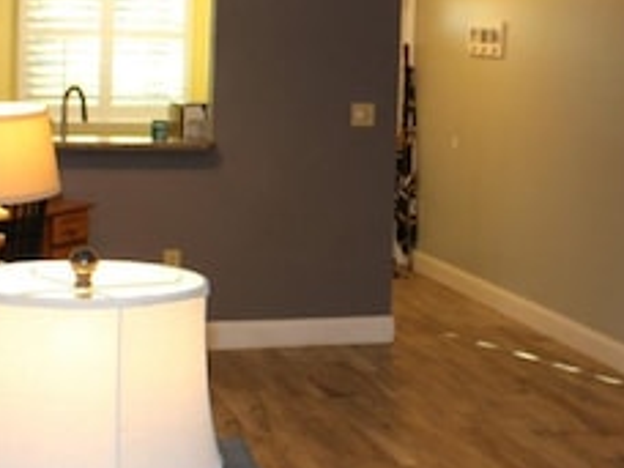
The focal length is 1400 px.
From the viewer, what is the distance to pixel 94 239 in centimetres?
712

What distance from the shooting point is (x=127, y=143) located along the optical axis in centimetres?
708

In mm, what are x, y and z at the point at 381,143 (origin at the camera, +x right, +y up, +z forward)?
(370, 478, 7417)

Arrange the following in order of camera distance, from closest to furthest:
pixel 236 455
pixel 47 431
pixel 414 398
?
1. pixel 47 431
2. pixel 236 455
3. pixel 414 398

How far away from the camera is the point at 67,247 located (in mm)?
6491

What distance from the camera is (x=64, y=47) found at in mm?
7849

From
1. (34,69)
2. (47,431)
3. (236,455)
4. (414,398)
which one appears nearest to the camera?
(47,431)

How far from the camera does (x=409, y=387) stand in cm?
661

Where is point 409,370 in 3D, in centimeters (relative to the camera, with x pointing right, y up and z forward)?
(48, -67, 692)

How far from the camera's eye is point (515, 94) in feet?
26.5

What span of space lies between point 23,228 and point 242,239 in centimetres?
185

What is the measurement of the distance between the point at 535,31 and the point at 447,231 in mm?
1872

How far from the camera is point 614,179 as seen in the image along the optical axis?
6.92 meters

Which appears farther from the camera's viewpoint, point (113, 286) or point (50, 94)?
point (50, 94)

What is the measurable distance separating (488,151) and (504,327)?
3.81 feet

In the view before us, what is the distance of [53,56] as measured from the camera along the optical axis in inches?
309

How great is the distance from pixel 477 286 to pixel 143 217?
8.06 ft

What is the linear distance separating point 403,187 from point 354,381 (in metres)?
3.29

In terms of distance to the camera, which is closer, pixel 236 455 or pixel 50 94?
pixel 236 455

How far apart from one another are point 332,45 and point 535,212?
156cm

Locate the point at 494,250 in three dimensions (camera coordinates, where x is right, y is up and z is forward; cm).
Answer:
(110, -10, 845)

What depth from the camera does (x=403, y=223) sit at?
9792 millimetres

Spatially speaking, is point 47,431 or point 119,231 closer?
point 47,431
